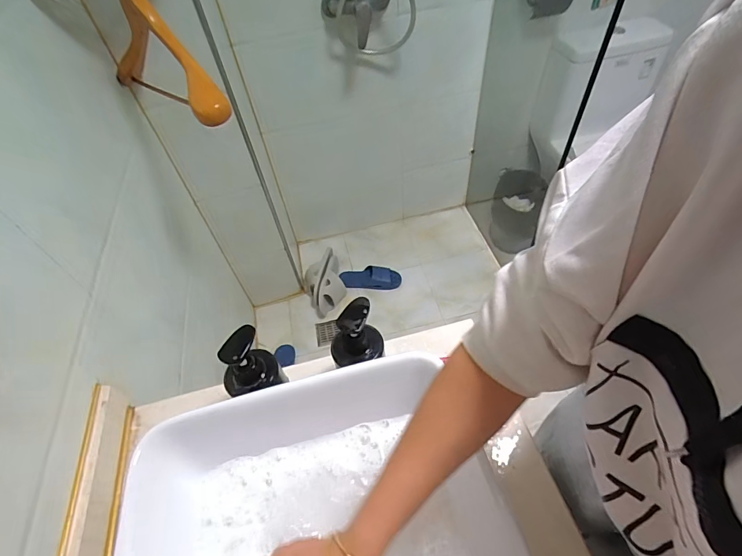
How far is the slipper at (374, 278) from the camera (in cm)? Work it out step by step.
Edge pixels: (339, 275), (402, 279)
Physical size across the view ≈ 27.3 cm
Size in pixels = √((402 - 339)² + (279 - 275)²) = 63 px
Focal length ≈ 390 px
Depth = focal length · physical size / size in pixels = 390 · 27.3 / 63 = 169.0 cm
